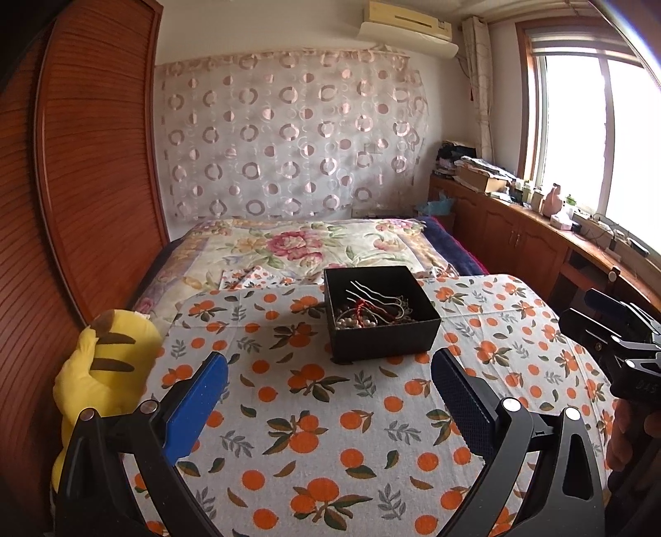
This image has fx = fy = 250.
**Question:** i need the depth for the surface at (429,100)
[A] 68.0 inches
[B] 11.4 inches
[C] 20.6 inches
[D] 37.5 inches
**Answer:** A

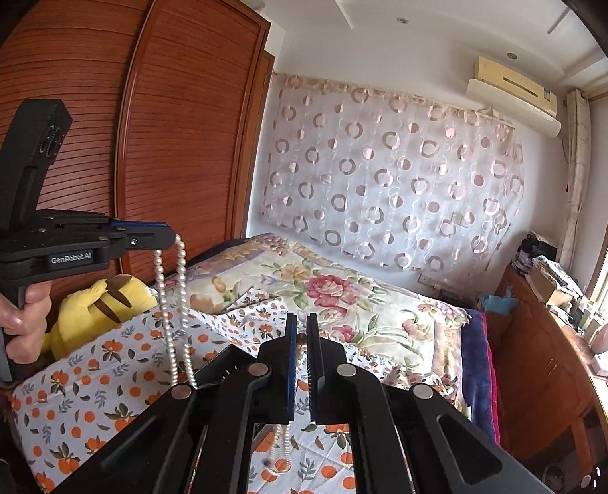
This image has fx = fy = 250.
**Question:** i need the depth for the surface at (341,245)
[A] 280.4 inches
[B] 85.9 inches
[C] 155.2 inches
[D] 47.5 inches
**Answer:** B

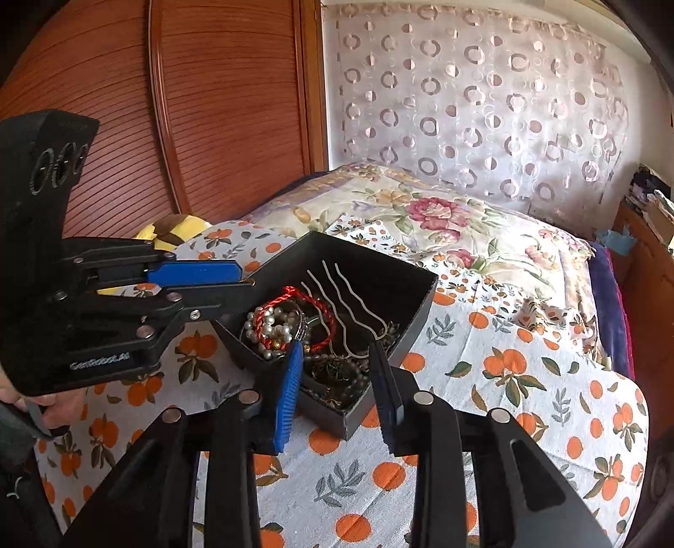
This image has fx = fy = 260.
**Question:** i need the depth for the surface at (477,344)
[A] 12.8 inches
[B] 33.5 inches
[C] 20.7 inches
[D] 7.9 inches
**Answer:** D

